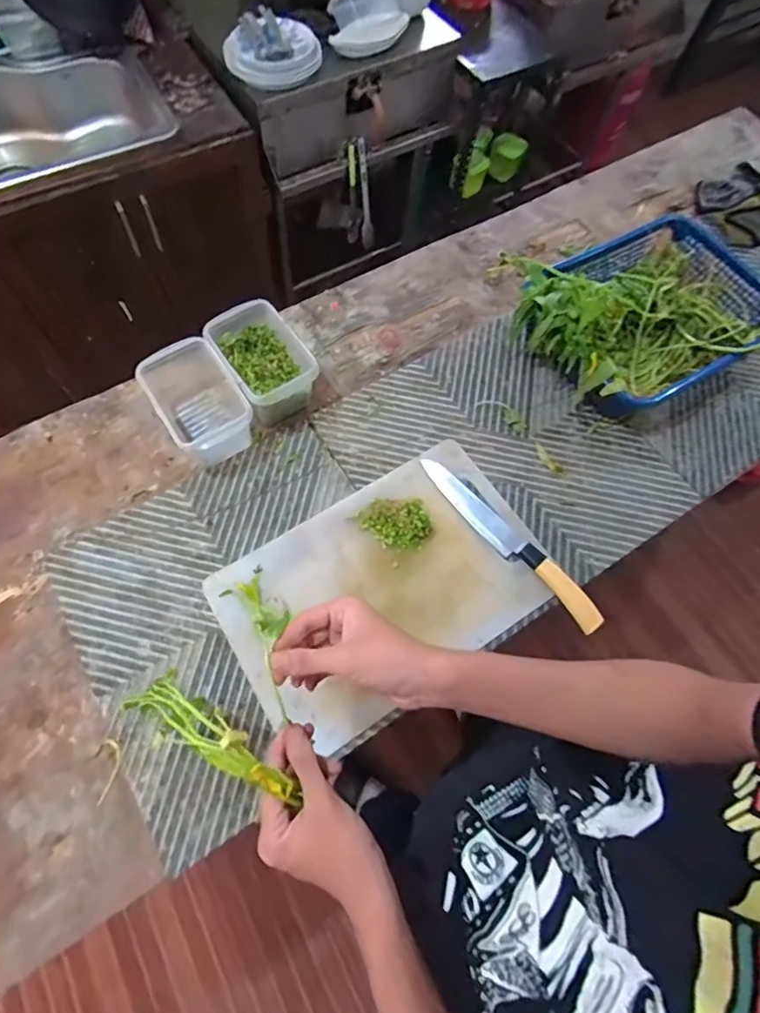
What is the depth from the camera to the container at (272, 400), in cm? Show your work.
Edges: (233, 308), (300, 410)
True span across the line of sight ≈ 17.5 cm
Span in pixels = sqrt((300 - 233)^2 + (410 - 308)^2) = 122 px
Focal length ≈ 520 px
Distance from the camera = focal length * true span / span in pixels = 520 * 17.5 / 122 = 74.6 cm
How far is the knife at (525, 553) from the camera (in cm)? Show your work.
Edges: (421, 458), (600, 627)
True span across the line of sight ≈ 32.0 cm
Span in pixels = sqrt((600 - 421)^2 + (627 - 458)^2) = 246 px
Distance from the camera = focal length * true span / span in pixels = 520 * 32.0 / 246 = 67.6 cm
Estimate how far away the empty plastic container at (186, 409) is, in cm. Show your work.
Edges: (166, 347), (232, 457)
True span across the line of sight ≈ 17.5 cm
Span in pixels = sqrt((232 - 166)^2 + (457 - 347)^2) = 128 px
Distance from the camera = focal length * true span / span in pixels = 520 * 17.5 / 128 = 71.1 cm
